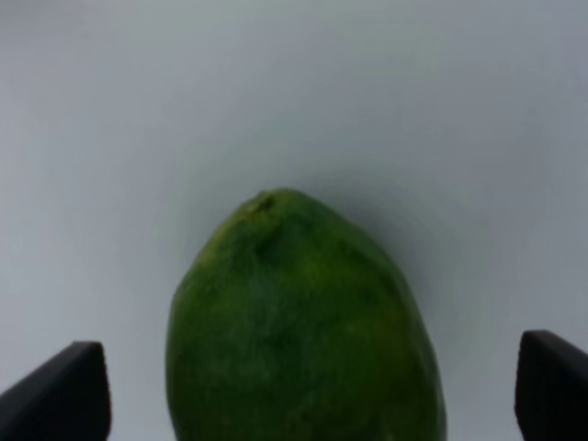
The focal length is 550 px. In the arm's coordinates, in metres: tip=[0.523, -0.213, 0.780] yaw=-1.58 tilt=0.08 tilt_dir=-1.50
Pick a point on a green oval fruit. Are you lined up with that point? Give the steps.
Green oval fruit: at (303, 322)
Where the gripper would land: (315, 365)
Gap right in the picture ≈ -0.003 m
Gap up in the picture ≈ 0.019 m
Picture right, in the arm's axes = (cos(yaw), sin(yaw)) = (cos(-1.58), sin(-1.58)) = (-0.009, -1.000)
Picture up, in the arm's axes = (-sin(yaw), cos(yaw)) = (1.000, -0.009)
Move = gap right · picture right + gap up · picture up = -0.003 · (-0.009, -1.000) + 0.019 · (1.000, -0.009) = (0.019, 0.003) m
Goal = tip + move = (0.523, -0.213) + (0.019, 0.003) = (0.542, -0.210) m
Distance to move = √(0.019² + 0.003²) = 0.019 m
Lined up (within 0.02 m)? 0.019 < 0.02, so yes
